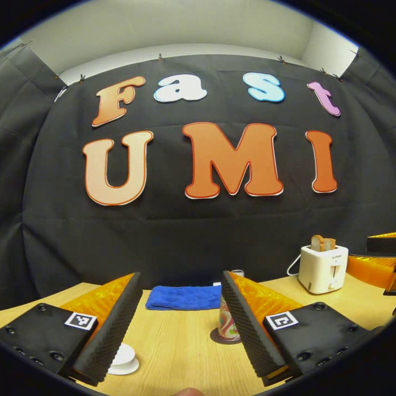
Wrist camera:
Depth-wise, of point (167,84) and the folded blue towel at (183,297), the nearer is the folded blue towel at (183,297).
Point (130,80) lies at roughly 659 mm from the camera.
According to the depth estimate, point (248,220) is 600 mm from the camera.
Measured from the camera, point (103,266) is 600 mm away.
